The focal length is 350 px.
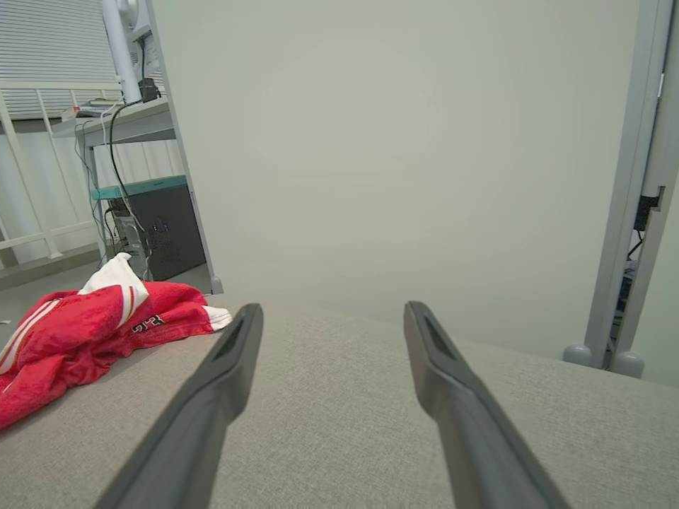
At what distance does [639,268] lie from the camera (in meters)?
0.51

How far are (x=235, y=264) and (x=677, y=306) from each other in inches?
36.99

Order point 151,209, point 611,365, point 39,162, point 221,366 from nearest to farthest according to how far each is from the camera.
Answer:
point 221,366 < point 611,365 < point 151,209 < point 39,162

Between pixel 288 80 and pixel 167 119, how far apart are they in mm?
586

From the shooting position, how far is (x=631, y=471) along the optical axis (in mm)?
216

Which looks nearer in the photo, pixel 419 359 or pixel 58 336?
pixel 419 359

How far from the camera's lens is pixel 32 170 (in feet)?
7.35

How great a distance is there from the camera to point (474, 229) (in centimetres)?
61.9

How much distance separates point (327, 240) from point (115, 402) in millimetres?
540

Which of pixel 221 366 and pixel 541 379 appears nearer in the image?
pixel 221 366

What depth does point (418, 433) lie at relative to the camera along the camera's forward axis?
26.1 centimetres

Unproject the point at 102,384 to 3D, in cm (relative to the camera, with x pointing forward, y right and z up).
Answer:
(36.6, -26.2, -14.3)

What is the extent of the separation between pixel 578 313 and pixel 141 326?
2.127 ft

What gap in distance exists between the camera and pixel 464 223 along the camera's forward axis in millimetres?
625

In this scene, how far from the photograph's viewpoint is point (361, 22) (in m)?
0.62

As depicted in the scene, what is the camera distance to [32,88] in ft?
7.22

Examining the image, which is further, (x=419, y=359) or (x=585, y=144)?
(x=585, y=144)

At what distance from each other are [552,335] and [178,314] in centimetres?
59.5

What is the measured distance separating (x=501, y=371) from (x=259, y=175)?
698 mm

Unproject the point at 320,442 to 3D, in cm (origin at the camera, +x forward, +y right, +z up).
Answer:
(25.8, -1.5, -14.5)

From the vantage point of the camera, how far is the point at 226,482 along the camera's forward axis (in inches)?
9.07

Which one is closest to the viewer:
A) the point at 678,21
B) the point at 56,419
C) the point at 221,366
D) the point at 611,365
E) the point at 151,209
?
the point at 221,366

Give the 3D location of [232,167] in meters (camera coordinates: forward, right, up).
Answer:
(0.901, -0.272, 0.220)
